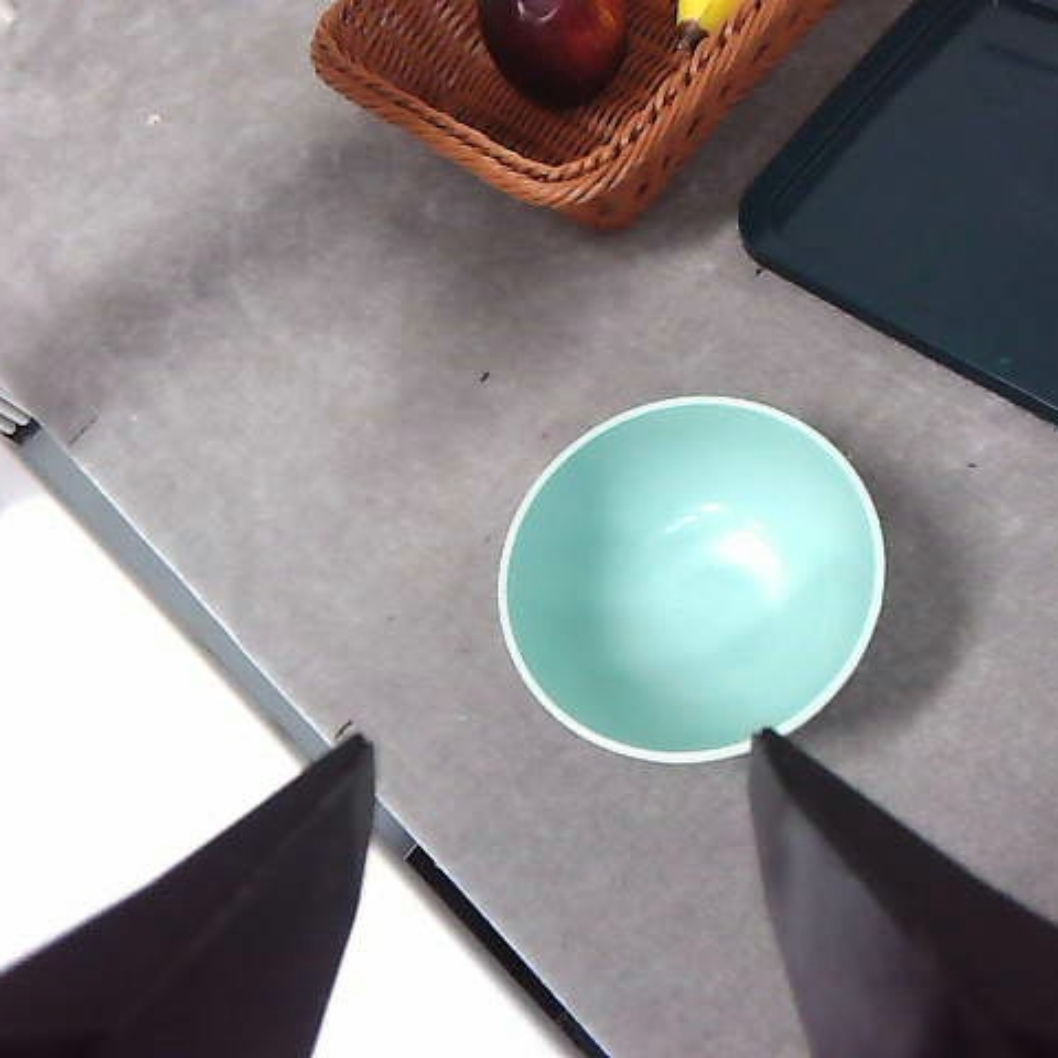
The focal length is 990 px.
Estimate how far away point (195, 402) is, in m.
0.476
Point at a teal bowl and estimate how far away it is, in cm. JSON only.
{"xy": [691, 574], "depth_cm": 36.2}
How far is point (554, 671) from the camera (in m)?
0.319
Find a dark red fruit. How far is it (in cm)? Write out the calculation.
Pixel: (558, 49)
Opposite edges: (492, 54), (622, 54)
Apparent size = 622 - 492 = 130 px
Real size: about 5.7 cm
Distance from the camera = focal length * real size / apparent size = 990 * 5.7 / 130 = 43.4 cm
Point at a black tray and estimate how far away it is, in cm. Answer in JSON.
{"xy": [1015, 188], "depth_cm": 38.1}
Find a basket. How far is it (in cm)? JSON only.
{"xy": [413, 60], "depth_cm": 48.3}
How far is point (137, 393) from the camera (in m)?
0.490
